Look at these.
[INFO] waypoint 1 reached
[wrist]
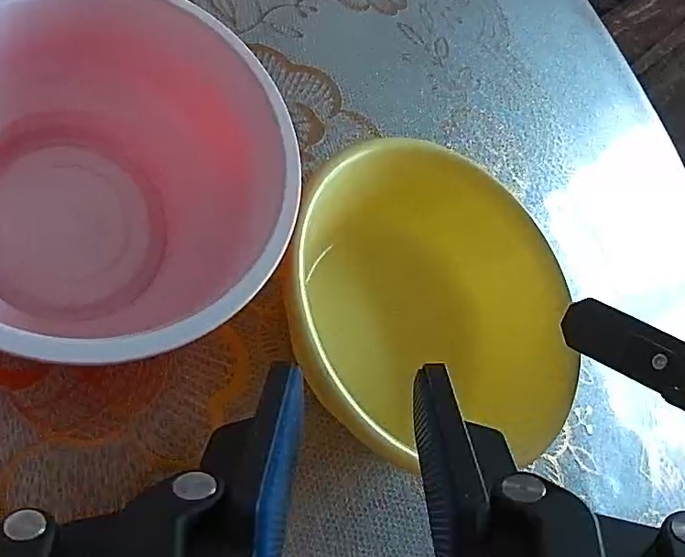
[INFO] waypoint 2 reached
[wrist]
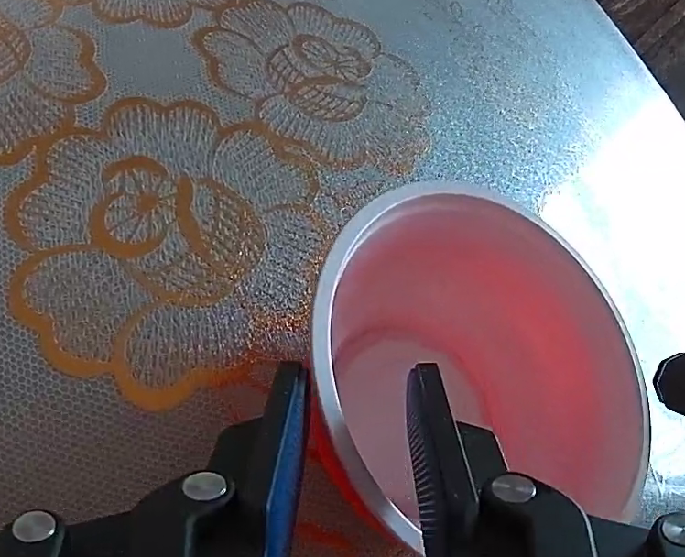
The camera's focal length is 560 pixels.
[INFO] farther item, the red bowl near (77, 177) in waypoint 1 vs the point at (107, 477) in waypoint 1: red bowl near (77, 177) in waypoint 1
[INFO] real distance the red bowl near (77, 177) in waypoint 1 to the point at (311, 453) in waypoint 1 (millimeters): 118
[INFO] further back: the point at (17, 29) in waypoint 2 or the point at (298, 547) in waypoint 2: point at (17, 29) in waypoint 2
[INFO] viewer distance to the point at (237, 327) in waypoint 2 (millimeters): 175
